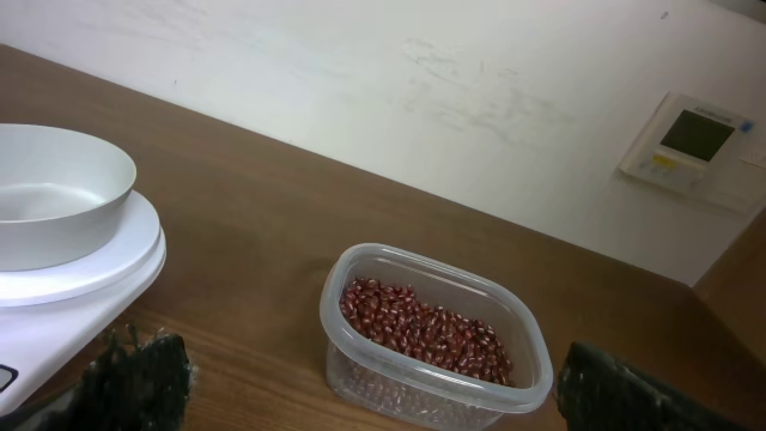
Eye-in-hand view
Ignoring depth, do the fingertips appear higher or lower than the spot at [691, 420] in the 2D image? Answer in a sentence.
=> In the 2D image, the fingertips appear higher than the spot at [691, 420].
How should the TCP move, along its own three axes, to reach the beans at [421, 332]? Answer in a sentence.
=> Move 1.2 inches right, 5.0 inches down and 6.1 inches forward.
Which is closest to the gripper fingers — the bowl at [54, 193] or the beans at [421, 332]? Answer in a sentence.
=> I'd say the beans.
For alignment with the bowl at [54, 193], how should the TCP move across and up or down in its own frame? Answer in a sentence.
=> To line the gripper up with the bowl at [54, 193] in its own frame, it should move 9.7 inches left and 1.4 inches down.
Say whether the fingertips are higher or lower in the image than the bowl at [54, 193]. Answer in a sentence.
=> In the image, the fingertips appear lower than the bowl at [54, 193].
